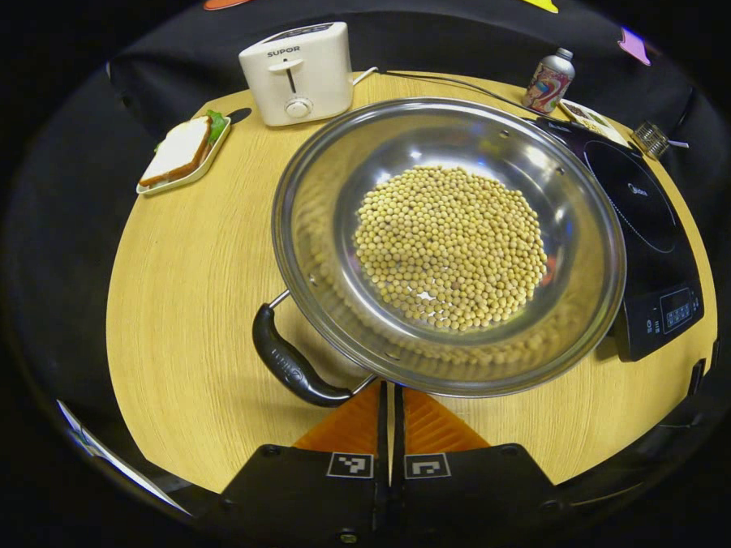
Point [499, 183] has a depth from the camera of 22 centimeters.
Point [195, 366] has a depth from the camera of 18 centimeters.
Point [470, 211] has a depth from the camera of 21 centimeters.
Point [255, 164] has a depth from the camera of 26 centimeters.
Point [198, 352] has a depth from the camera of 19 centimeters.
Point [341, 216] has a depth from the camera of 21 centimeters.
